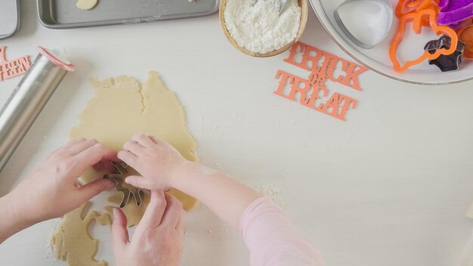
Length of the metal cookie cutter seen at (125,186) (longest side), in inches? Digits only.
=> 3.1
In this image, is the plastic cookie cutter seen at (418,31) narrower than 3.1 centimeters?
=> No
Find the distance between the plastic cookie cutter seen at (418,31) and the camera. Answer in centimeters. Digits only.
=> 98.3
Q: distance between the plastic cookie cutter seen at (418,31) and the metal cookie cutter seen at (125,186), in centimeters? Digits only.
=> 49.8
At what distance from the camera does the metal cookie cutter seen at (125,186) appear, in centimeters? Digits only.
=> 101.0
